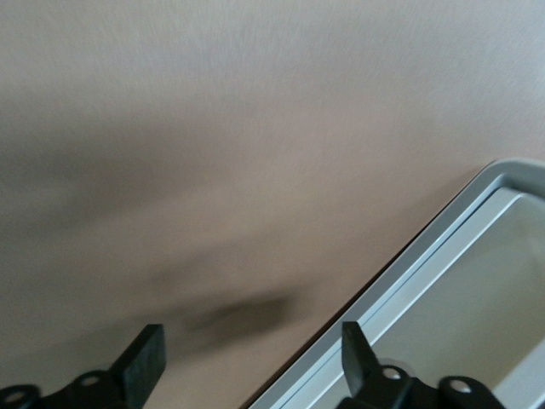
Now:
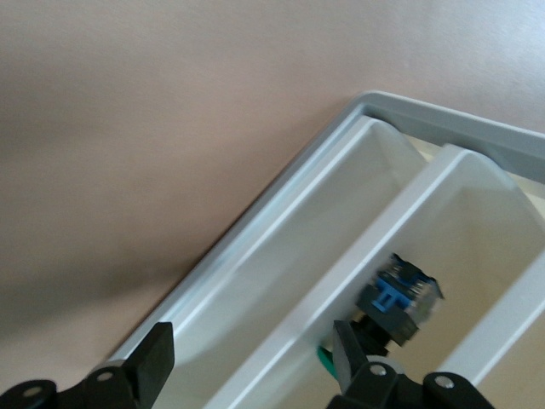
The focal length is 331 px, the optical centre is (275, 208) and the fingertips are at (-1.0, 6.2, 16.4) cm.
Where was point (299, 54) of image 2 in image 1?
[427, 121]
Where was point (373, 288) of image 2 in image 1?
out of view
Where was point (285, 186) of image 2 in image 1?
[410, 268]
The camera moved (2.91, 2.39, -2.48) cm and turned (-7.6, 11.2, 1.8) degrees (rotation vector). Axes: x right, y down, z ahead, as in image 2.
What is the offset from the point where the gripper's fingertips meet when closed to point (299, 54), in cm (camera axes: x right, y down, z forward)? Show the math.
Match in image 1: (427, 121)
Lens distortion: small
Corrected for the turn = (427, 121) rotated by (7.6, -11.2, -1.8) degrees = (356, 76)
Disparity in x = 356 - 299 = 57 px
Pixels from centre = 356 - 275 = 81 px
Depth = (focal length · move right - pixels from centre · move ahead) / disparity = (331 · 2.91 - 81 · (-2.48)) / 57 = (963.21 - (-200.88)) / 57 = 1164.09 / 57 = 20.4 cm
Right of the camera = (x - centre x) · depth / focal length = (299 - 275) · 20.4 / 331 = 1.5 cm
Down from the camera = (y - centre y) · depth / focal length = (54 - 208) · 20.4 / 331 = -9.5 cm
Offset = (right, down, depth) - fingertips = (1.5, -9.5, 20.4) - (-1.0, 6.2, 16.4) = (2.5, -15.7, 4.0) cm
Would the fingertips close on that exact spot? no
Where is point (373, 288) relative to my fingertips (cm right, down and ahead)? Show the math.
Match in image 1: out of view, so can't triangulate
Depth by eye ≈ 18.3 cm
Right of the camera = (x - centre x) · depth / focal length = (373 - 275) · 18.3 / 331 = 5.4 cm
Down from the camera = (y - centre y) · depth / focal length = (288 - 208) · 18.3 / 331 = 4.4 cm
Offset = (right, down, depth) - fingertips = (5.4, 4.4, 18.3) - (-1.0, 6.2, 16.4) = (6.4, -1.8, 1.9) cm
Would the fingertips close on that exact spot? no
